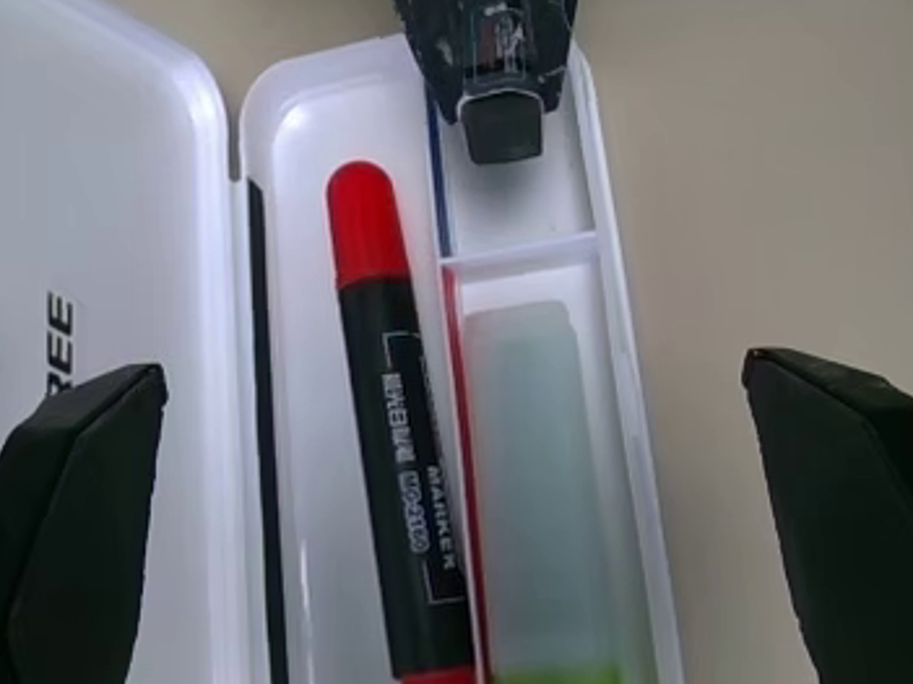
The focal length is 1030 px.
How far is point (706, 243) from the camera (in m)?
0.230
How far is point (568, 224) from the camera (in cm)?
23.9
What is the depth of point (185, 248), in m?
0.242
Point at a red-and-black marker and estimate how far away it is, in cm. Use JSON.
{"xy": [422, 578], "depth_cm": 21.4}
